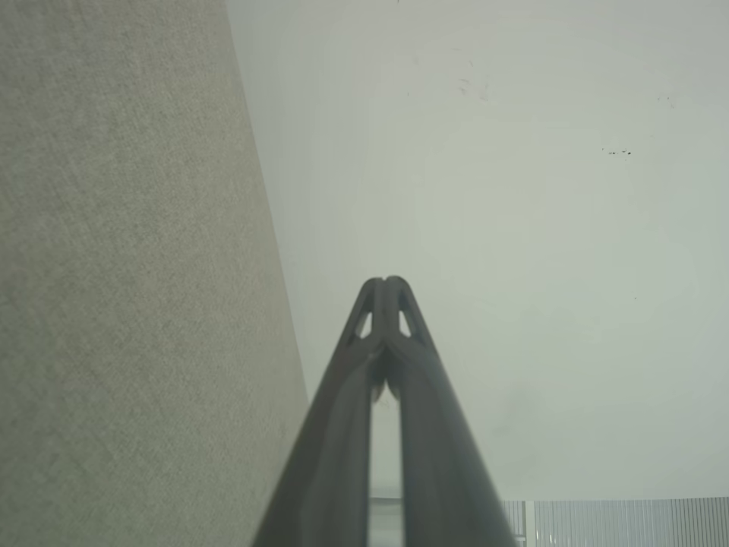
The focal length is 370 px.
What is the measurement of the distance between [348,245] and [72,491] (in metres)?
0.529

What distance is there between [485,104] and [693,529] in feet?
4.001

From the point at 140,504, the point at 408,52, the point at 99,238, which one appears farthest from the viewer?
the point at 408,52

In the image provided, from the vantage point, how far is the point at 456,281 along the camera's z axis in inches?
27.31

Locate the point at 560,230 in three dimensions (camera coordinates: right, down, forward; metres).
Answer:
(0.341, -0.075, 0.613)

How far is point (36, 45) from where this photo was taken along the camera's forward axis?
0.143 metres

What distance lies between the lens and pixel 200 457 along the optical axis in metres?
0.266

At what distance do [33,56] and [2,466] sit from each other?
154mm

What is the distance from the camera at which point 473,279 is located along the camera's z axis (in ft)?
2.256

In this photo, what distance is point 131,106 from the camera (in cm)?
19.3

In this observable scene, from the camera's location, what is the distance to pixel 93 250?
17.5cm

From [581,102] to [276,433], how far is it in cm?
59.1

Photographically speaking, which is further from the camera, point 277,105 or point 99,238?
point 277,105

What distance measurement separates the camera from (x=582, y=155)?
54.1 centimetres

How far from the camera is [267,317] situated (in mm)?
382

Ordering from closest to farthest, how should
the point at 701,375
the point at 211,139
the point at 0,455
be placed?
the point at 0,455 < the point at 211,139 < the point at 701,375

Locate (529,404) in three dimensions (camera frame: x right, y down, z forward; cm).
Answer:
(35.9, 28.6, 78.2)

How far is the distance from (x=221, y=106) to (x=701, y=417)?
1.083 metres

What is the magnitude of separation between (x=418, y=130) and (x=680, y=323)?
2.014ft

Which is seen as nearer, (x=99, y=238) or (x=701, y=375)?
(x=99, y=238)

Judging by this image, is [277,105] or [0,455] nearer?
[0,455]

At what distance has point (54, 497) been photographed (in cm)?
16.2

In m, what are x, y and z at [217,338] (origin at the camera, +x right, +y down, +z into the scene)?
(-0.107, 0.047, 0.282)
